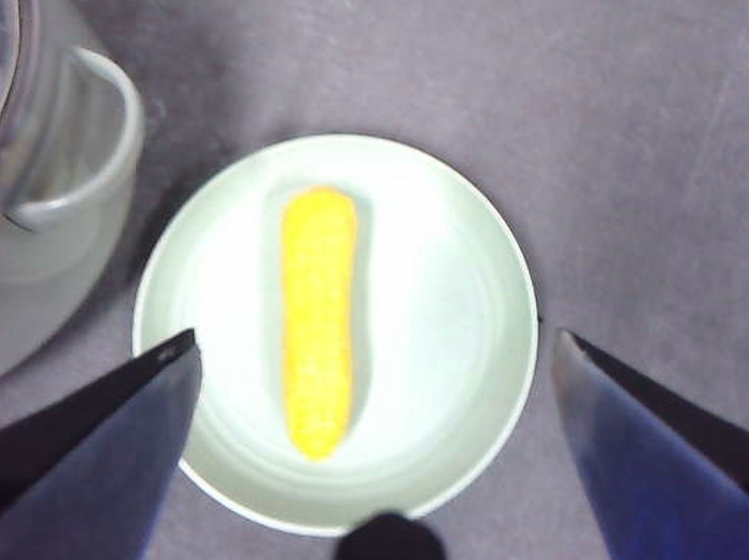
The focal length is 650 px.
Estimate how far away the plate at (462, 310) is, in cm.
32.6
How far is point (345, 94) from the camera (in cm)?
39.5
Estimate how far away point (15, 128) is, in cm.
23.3
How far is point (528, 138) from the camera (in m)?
0.391
